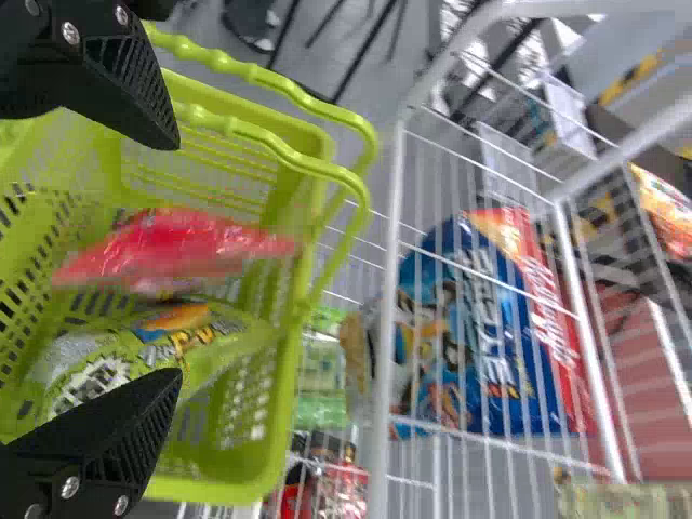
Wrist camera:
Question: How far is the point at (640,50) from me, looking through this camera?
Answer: 2033 mm.

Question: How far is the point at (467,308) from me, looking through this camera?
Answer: 489 mm.

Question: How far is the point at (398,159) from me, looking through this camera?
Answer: 458 mm.

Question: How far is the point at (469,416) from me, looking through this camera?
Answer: 447 mm.

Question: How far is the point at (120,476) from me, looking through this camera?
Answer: 124 mm.

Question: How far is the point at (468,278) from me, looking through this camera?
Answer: 499 mm.

